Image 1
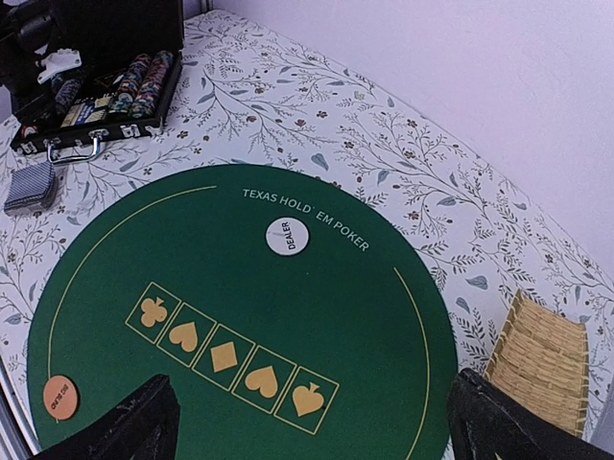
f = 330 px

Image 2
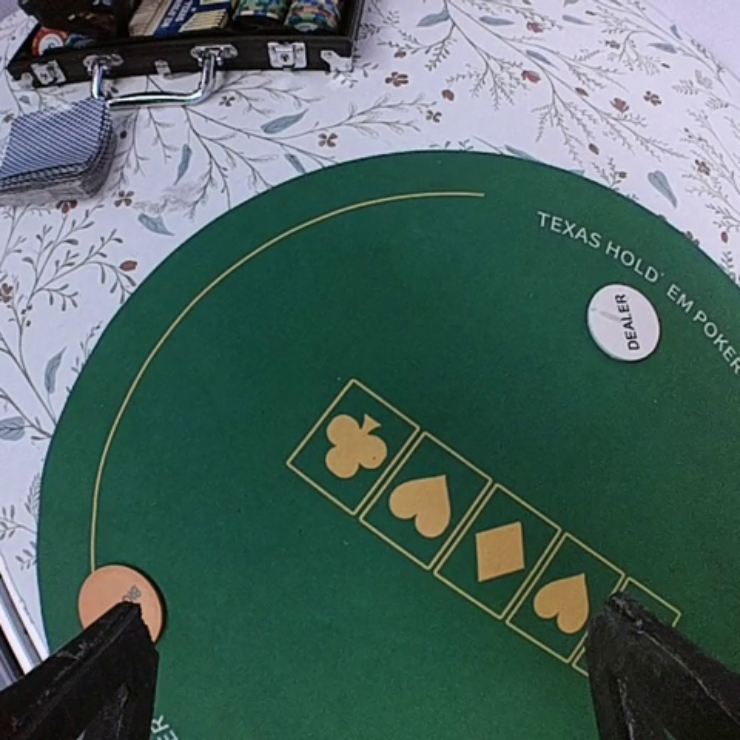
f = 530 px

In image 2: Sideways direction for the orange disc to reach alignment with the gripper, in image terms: right.
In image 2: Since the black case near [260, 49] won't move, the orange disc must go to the right in the image to meet it.
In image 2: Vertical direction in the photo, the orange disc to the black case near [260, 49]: up.
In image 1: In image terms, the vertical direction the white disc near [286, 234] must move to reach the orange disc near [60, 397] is down.
